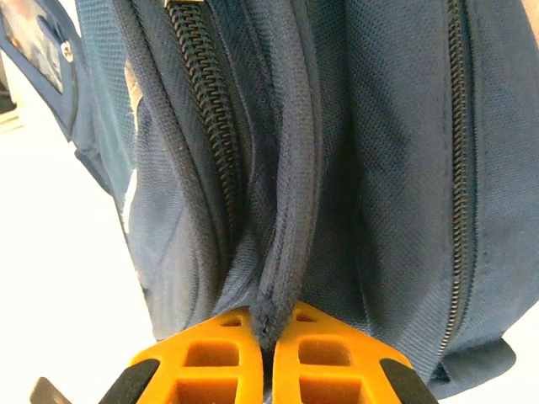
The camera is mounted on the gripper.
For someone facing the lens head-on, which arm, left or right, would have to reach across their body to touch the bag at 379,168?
right
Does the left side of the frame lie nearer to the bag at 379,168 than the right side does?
no
